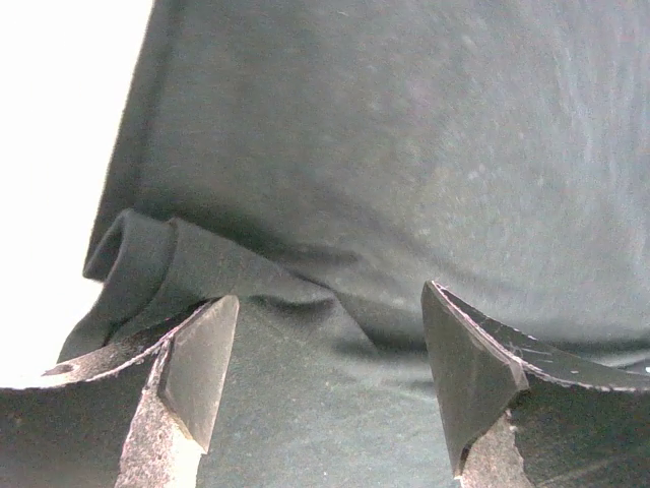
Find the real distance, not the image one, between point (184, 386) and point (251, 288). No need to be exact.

~49 mm.

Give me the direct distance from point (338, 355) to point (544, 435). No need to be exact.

~130 mm.

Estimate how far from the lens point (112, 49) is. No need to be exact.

~108 mm.

